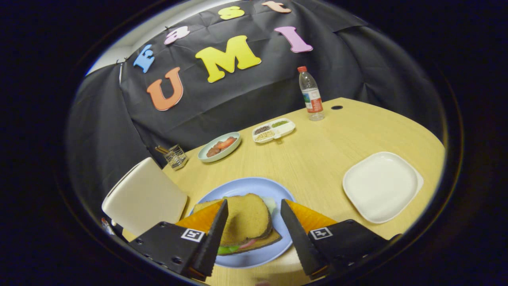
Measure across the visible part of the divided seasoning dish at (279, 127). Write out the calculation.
Real size ≈ 17.1 cm
Edge pixels: (252, 138), (293, 122)
Size in pixels = √((293 − 252)² + (138 − 122)²) = 44 px
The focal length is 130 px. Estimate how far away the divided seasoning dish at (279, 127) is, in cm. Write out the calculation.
Distance = focal length × real size / size in pixels = 130 × 17.1 / 44 = 50.5 cm
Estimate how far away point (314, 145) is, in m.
0.31
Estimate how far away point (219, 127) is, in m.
0.78
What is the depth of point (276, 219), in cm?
15.0
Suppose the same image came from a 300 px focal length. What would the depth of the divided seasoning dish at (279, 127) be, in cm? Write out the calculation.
Distance = focal length × real size / size in pixels = 300 × 17.1 / 44 = 116.6 cm
